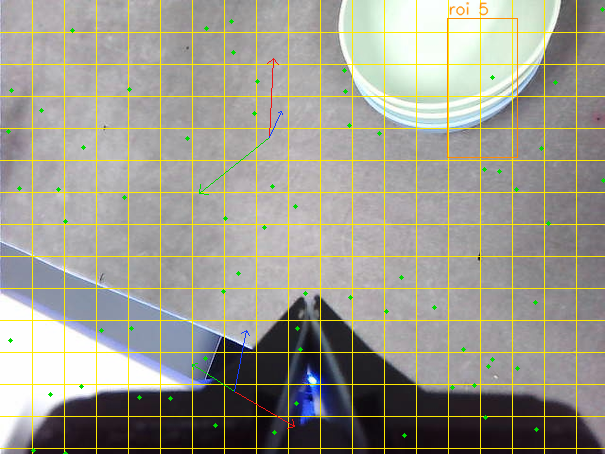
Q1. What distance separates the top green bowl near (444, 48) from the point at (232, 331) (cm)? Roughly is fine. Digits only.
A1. 30

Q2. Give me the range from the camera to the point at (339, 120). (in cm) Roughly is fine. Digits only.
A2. 38

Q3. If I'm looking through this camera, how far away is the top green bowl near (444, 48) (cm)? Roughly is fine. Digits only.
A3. 36

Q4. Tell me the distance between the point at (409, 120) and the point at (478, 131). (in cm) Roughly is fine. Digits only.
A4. 7

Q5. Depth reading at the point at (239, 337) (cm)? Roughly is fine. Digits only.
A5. 37

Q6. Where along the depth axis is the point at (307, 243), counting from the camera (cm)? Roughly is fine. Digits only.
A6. 36

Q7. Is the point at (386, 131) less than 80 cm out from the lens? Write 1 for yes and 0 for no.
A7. 1

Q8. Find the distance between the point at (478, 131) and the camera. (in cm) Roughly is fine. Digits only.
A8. 34

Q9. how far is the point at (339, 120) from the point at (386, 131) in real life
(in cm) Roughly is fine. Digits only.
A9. 4

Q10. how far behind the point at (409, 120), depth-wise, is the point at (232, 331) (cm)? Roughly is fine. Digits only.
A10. 7

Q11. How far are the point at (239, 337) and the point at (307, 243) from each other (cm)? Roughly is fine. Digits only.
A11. 10

